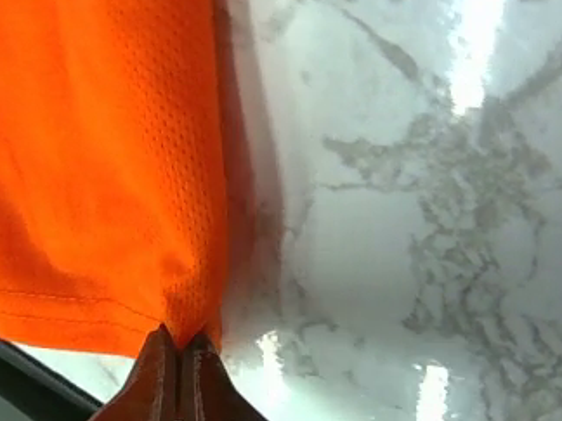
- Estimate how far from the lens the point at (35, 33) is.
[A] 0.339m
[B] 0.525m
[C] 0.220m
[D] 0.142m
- D
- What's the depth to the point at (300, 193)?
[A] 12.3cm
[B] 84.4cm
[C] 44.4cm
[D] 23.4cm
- A
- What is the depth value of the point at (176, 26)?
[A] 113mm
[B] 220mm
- A
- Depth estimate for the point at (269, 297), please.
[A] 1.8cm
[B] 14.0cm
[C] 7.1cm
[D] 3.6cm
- B
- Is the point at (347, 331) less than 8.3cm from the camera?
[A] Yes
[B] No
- B
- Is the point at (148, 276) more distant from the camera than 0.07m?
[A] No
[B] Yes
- B
